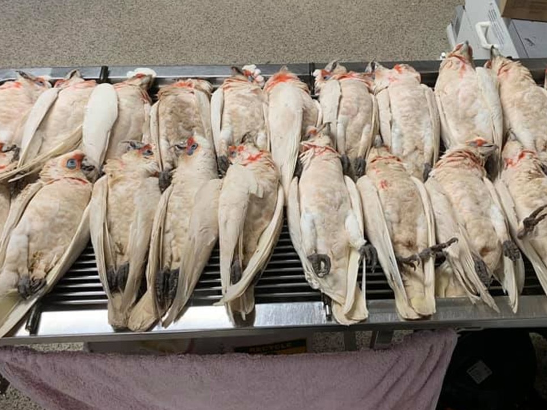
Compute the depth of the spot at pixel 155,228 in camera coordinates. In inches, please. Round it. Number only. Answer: 42
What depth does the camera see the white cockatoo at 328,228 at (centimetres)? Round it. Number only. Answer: 107
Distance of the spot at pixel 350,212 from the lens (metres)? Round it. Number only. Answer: 1.09
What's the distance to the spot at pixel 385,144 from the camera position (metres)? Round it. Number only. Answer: 1.22
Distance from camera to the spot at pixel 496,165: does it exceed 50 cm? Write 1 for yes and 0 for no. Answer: 1
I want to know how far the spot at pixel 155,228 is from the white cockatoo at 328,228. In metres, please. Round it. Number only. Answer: 0.29
